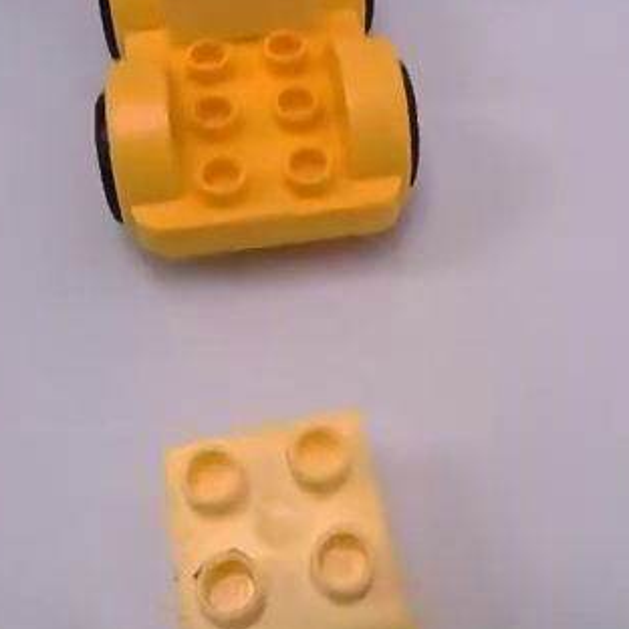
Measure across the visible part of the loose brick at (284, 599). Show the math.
Physical size ≈ 3.2 cm
Opposite edges: (179, 624), (401, 573)
Size in the image = √((401 − 179)² + (624 − 573)²) = 228 px
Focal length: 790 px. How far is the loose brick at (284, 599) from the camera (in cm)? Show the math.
Depth = focal length × physical size / size in the image = 790 × 3.2 / 228 = 11.1 cm
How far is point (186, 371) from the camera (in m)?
0.152
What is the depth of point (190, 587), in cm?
11.1
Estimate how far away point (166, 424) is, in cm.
14.6
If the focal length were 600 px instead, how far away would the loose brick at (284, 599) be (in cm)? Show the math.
Depth = focal length × physical size / size in the image = 600 × 3.2 / 228 = 8.4 cm
